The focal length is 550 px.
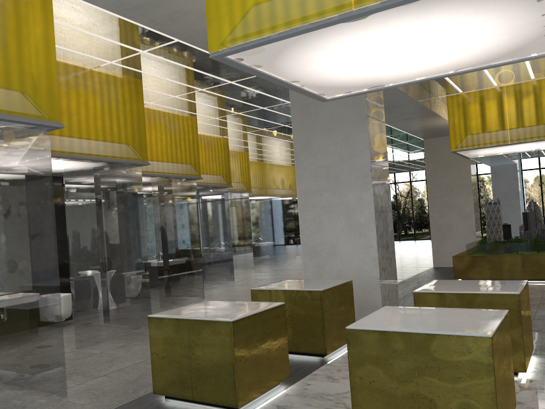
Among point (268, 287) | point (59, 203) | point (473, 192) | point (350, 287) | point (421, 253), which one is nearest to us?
point (268, 287)

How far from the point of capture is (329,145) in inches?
493

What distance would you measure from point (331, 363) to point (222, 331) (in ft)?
10.0

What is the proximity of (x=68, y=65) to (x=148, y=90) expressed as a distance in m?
3.37

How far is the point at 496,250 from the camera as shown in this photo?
63.6ft

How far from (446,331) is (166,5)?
526 centimetres

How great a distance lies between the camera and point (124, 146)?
11997 mm

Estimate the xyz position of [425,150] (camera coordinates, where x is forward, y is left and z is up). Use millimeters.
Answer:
(25386, -6161, 2247)

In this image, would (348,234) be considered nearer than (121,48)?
No

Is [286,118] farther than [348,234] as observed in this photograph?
Yes

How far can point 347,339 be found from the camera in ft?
19.8

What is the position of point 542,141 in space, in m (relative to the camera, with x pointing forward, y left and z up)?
(18.32, -7.49, 1.79)

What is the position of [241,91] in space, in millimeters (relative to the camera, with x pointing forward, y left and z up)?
(15250, 852, 3062)

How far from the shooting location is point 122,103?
12.1m

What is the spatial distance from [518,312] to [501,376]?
257 cm

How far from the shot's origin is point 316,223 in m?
12.6

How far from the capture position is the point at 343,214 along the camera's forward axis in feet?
40.6

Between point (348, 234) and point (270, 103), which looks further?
point (270, 103)

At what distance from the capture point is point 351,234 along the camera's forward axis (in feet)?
40.4

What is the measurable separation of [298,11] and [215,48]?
938 millimetres

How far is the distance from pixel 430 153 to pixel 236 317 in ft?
65.7

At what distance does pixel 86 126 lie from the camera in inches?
430

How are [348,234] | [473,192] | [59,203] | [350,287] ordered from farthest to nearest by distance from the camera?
[473,192]
[59,203]
[348,234]
[350,287]
